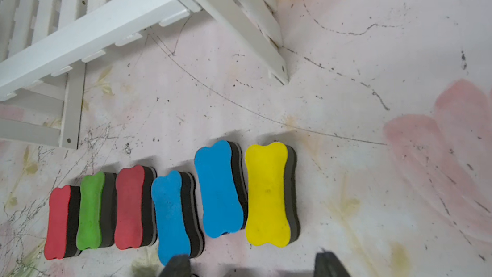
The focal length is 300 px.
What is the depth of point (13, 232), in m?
0.401
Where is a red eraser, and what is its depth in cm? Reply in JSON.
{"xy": [63, 220], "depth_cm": 33.0}
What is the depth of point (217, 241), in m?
0.262
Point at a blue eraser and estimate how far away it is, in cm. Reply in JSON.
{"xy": [221, 186], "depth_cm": 25.1}
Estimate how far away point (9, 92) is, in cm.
21.6
